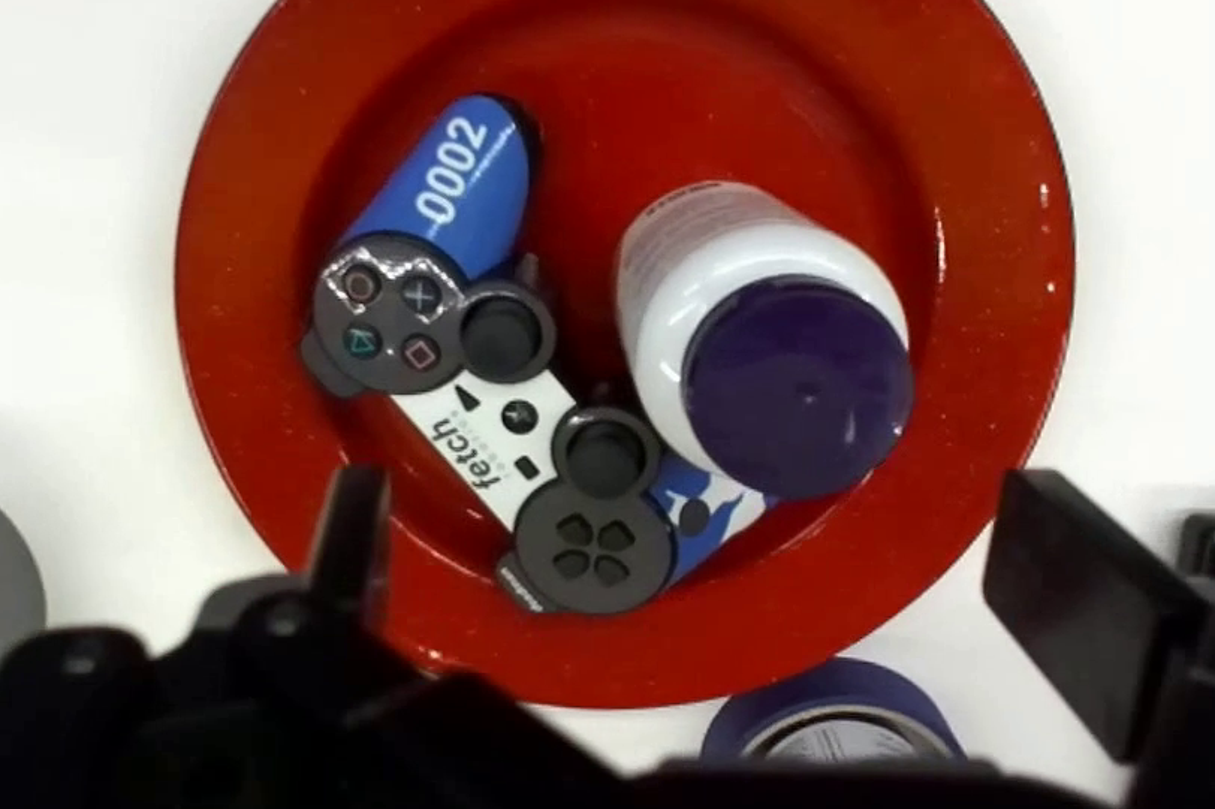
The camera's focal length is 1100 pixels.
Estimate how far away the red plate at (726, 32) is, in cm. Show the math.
True size ≈ 26.2 cm
Edge pixels: (177, 277), (1070, 277)
Size in the image = 1070 - 177 = 893 px
Depth = focal length * true size / size in the image = 1100 * 26.2 / 893 = 32.3 cm
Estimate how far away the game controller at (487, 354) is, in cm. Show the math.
True size ≈ 13.8 cm
Edge pixels: (381, 189), (644, 600)
Size in the image = sqrt((644 - 381)^2 + (600 - 189)^2) = 488 px
Depth = focal length * true size / size in the image = 1100 * 13.8 / 488 = 31.1 cm
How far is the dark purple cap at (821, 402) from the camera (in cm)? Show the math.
True size ≈ 4.7 cm
Edge pixels: (697, 331), (893, 443)
Size in the image = sqrt((893 - 697)^2 + (443 - 331)^2) = 226 px
Depth = focal length * true size / size in the image = 1100 * 4.7 / 226 = 22.9 cm
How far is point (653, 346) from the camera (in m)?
0.248
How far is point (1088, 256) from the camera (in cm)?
33.4
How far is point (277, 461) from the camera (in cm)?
34.4
